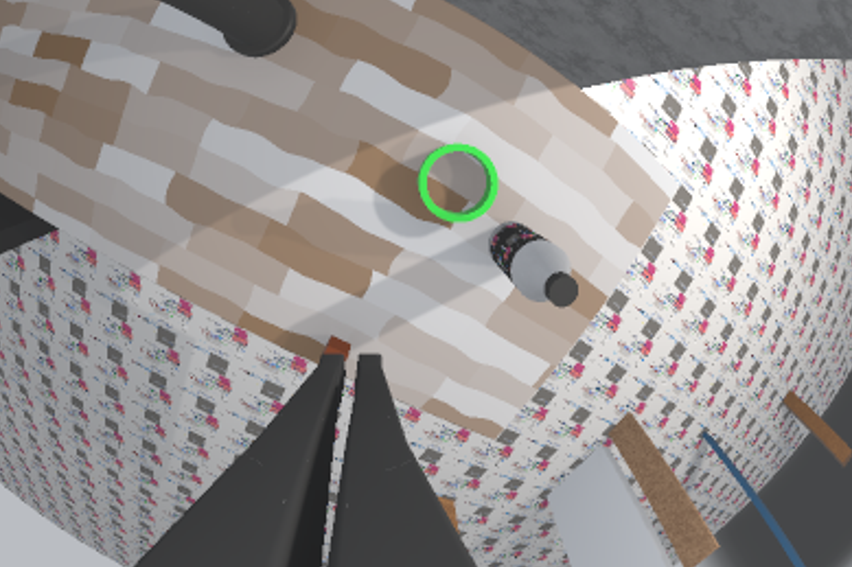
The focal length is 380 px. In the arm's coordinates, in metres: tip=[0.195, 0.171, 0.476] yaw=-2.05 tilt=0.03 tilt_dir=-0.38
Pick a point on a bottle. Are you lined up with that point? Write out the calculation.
Bottle: at (533, 263)
Going straight down, the gripper lands at: (382, 195)
Gap right in the picture ~ 0.147 m
Gap up in the picture ~ -0.044 m
Picture right, in the arm's axes = (cos(yaw), sin(yaw)) = (cos(-2.05), sin(-2.05)) = (-0.461, -0.887)
Picture up, in the arm's axes = (-sin(yaw), cos(yaw)) = (0.887, -0.461)
Move = gap right * picture right + gap up * picture up = 0.147 * (-0.461, -0.887) + (-0.044) * (0.887, -0.461) = (-0.107, -0.110) m
New position = tip + move = (0.195, 0.171) + (-0.107, -0.110) = (0.088, 0.061) m
Distance to move = sqrt((-0.107)**2 + (-0.110)**2) = 0.153 m
Lined up (within 0.02 m)? 0.153 >= 0.02, so no
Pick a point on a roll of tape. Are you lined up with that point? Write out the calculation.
Roll of tape: at (485, 198)
Going straight down, the gripper lands at: (382, 195)
Gap right in the picture ~ 0.123 m
Gap up in the picture ~ 0.002 m
Picture right, in the arm's axes = (cos(yaw), sin(yaw)) = (cos(-2.05), sin(-2.05)) = (-0.461, -0.887)
Picture up, in the arm's axes = (-sin(yaw), cos(yaw)) = (0.887, -0.461)
Move = gap right * picture right + gap up * picture up = 0.123 * (-0.461, -0.887) + 0.002 * (0.887, -0.461) = (-0.055, -0.110) m
New position = tip + move = (0.195, 0.171) + (-0.055, -0.110) = (0.140, 0.061) m
Distance to move = sqrt((-0.055)**2 + (-0.110)**2) = 0.123 m
Lined up (within 0.02 m)? 0.123 >= 0.02, so no
